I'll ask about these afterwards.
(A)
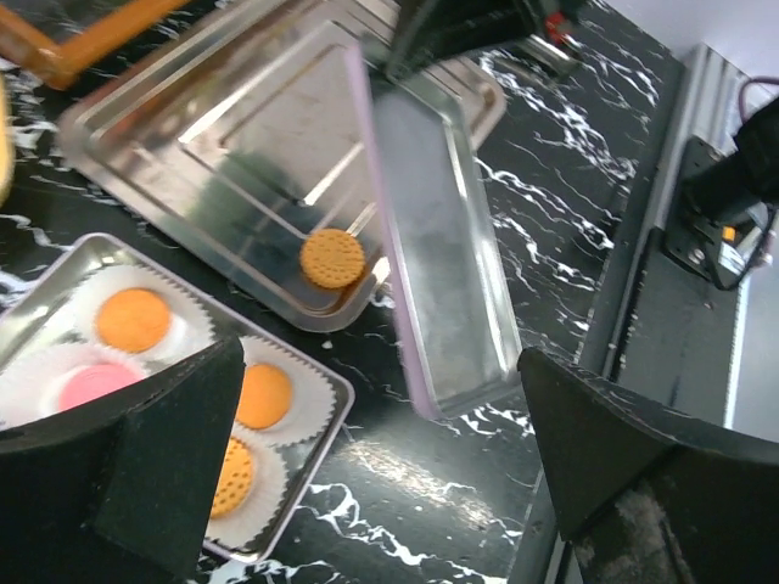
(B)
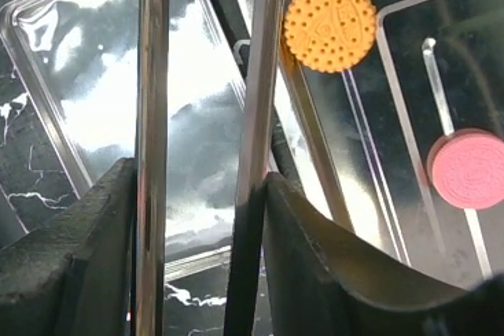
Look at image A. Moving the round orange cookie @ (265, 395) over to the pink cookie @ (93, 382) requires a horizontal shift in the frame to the left.
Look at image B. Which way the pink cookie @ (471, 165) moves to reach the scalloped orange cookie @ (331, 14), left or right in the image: left.
